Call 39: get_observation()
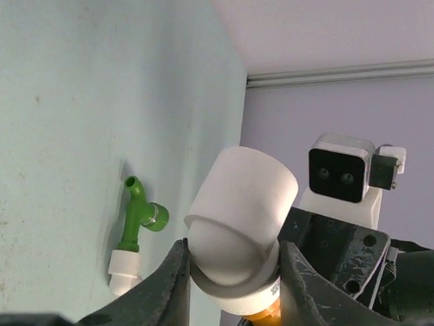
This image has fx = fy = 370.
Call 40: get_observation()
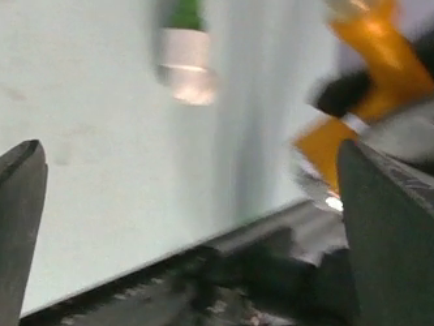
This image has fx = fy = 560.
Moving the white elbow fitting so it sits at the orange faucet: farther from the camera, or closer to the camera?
closer
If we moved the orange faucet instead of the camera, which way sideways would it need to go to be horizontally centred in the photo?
left
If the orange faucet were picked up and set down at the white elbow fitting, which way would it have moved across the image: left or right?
left
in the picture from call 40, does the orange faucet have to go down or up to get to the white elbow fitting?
down
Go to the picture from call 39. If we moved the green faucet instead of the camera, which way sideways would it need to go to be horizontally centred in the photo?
right
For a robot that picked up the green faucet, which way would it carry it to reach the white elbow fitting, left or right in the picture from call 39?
right
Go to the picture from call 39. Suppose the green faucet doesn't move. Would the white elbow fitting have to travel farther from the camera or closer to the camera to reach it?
farther
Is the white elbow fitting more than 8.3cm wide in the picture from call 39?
no
